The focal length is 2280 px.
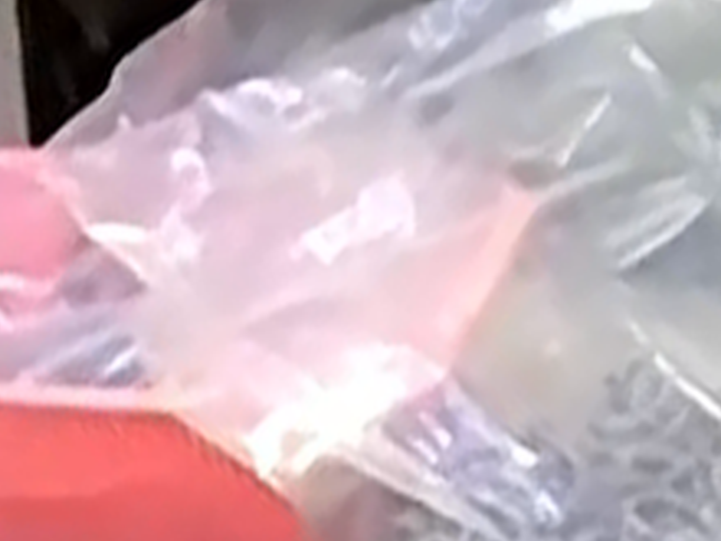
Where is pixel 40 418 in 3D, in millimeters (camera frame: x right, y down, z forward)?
(-89, 41, 650)

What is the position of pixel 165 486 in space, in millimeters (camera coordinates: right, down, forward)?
(-54, 61, 649)

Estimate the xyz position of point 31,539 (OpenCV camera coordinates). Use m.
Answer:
(-0.095, 0.078, 0.671)

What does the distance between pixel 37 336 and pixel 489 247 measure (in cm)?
21.5

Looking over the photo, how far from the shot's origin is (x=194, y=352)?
0.551 m

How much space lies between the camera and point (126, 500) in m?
0.656

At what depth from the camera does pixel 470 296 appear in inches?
25.18

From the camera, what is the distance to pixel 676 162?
0.529 meters

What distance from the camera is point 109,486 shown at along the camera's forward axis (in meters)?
0.655

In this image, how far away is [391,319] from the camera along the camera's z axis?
648mm

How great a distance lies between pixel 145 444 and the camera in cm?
64.3

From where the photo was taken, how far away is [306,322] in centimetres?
66.0

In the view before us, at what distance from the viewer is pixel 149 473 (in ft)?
2.127
